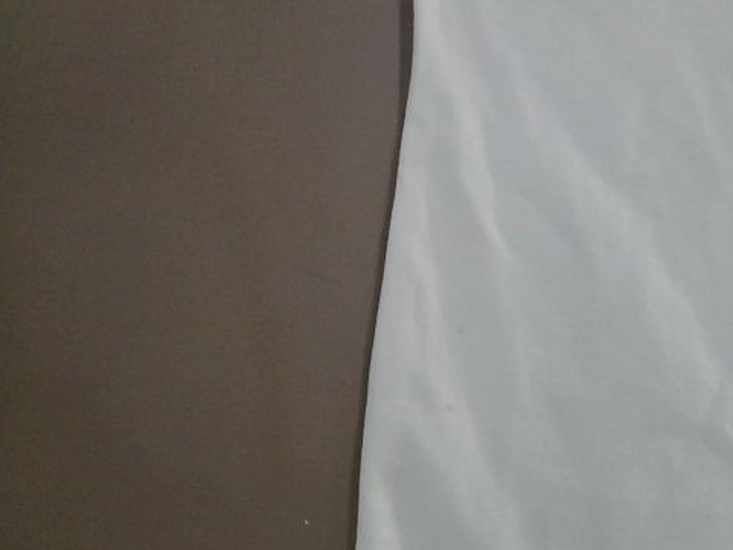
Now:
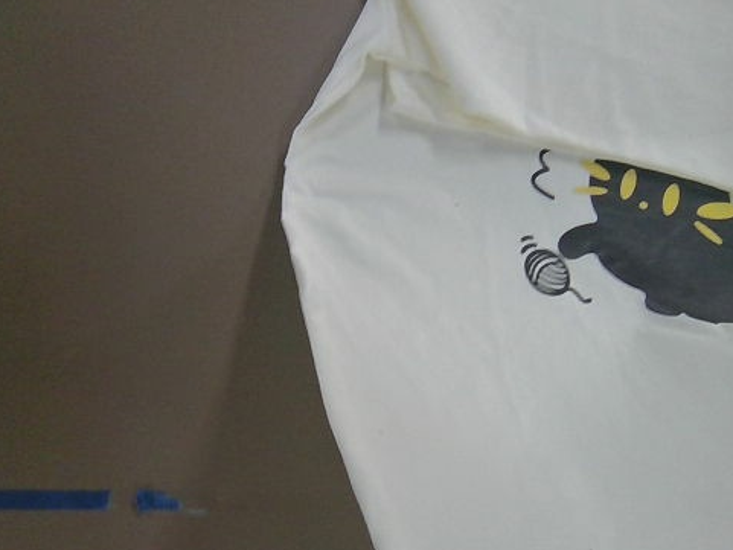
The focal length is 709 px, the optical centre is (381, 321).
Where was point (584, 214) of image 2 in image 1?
out of view
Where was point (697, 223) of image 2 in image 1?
out of view
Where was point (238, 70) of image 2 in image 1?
[300, 33]
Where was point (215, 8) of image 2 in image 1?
out of view
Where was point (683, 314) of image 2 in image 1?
out of view
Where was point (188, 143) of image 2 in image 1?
[196, 168]
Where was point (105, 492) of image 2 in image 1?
out of view
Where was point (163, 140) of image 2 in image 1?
[148, 161]
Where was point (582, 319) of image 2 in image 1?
out of view
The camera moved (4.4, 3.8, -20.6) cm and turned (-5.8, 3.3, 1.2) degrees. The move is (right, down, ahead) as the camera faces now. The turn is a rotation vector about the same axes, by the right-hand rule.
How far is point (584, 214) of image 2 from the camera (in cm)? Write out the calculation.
Match in image 1: out of view, so can't triangulate
Estimated depth: about 43.5 cm
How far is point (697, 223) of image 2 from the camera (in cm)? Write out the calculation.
Match in image 1: out of view, so can't triangulate
Estimated depth: about 44.9 cm
